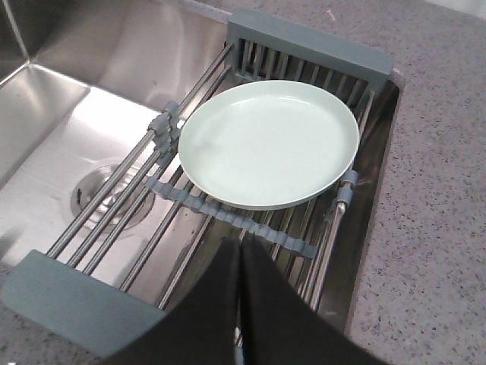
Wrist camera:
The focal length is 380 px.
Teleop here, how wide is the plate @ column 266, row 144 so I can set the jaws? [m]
0.177 metres
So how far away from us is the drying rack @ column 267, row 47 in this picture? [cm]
44.2 centimetres
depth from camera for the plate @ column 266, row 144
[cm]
40.2 centimetres
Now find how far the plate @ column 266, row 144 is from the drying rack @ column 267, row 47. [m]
0.123 metres
